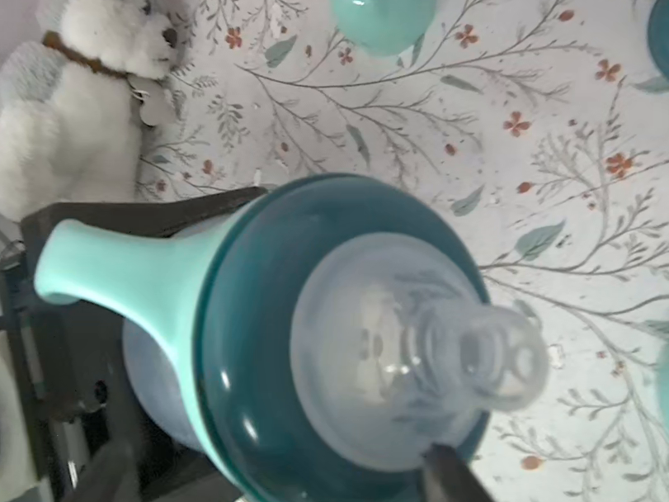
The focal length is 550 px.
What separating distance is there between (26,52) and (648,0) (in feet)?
1.43

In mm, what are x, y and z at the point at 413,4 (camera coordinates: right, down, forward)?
(49, -147, 341)

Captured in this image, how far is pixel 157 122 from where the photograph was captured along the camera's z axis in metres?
0.46

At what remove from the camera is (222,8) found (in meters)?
0.45

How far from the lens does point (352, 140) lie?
39.8 centimetres

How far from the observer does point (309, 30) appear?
40.8 cm

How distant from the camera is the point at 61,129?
41.8cm

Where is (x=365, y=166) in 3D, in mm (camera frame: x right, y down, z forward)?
(20, -58, 394)

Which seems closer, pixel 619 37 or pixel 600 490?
pixel 619 37

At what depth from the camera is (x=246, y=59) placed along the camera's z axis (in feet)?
1.44

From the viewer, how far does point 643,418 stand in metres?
0.33

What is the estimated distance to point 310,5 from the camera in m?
0.41

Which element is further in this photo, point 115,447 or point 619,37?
point 619,37

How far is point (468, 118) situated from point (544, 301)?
4.42 inches

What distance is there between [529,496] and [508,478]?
13 millimetres

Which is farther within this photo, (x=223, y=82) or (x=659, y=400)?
(x=223, y=82)

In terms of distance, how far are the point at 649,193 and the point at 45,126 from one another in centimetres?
41.2

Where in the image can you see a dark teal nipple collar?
[264,366]
